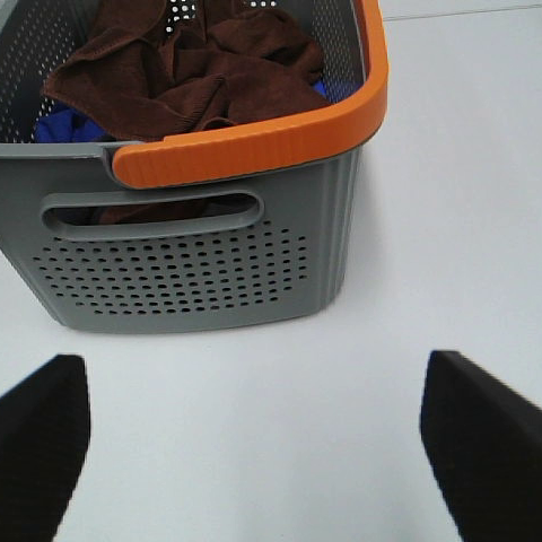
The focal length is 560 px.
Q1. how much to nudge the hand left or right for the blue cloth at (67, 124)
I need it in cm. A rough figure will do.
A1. left: 15 centimetres

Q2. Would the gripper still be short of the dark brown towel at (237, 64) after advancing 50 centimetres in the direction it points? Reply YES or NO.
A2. NO

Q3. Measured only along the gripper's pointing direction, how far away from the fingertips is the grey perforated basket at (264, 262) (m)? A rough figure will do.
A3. 0.23 metres

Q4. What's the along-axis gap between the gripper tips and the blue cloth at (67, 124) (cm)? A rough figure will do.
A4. 37 centimetres

